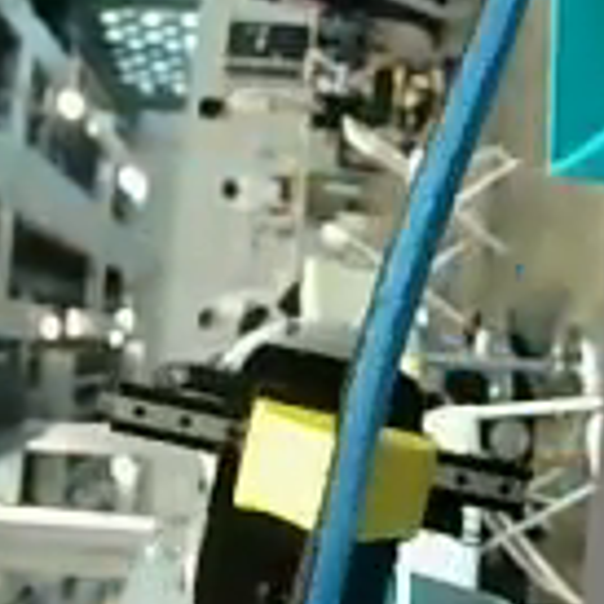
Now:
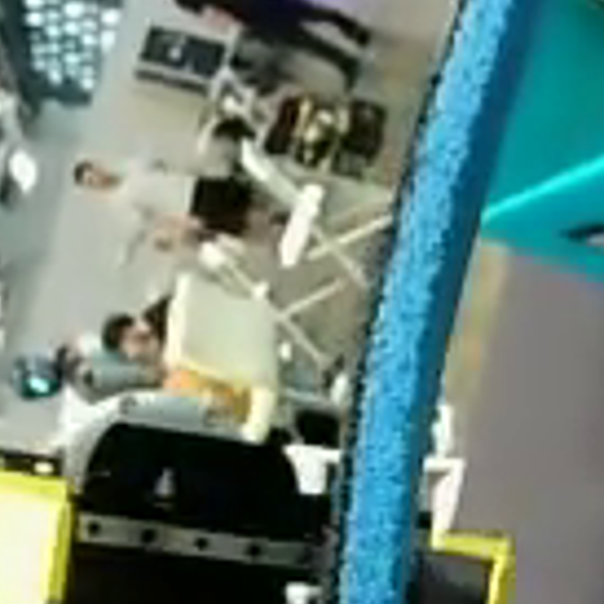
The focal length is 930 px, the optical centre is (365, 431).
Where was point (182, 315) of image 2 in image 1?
[314, 296]
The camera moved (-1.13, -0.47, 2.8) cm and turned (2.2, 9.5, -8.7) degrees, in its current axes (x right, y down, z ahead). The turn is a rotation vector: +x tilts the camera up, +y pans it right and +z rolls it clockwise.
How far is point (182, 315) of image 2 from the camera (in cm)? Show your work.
Match in image 1: (314, 296)
Lens distortion: small
With the camera's turn undone = (314, 296) rotated by (-2.2, -9.5, 8.7) degrees = (177, 312)
Parallax in x = 177 - 182 = -5 px, too small to triangulate
Estimated depth ≈ 283.3 cm
